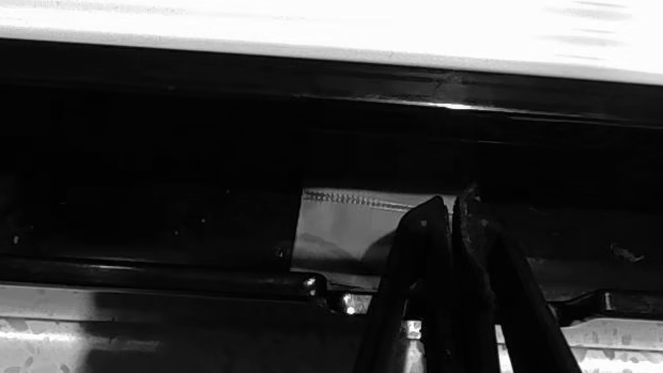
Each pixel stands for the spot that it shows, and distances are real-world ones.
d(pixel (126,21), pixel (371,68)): 3.7 centimetres
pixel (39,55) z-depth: 10.8 centimetres
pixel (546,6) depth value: 11.0 centimetres
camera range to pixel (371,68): 10.7 centimetres
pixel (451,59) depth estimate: 10.7 centimetres
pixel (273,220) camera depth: 15.9 centimetres
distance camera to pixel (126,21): 11.0 centimetres
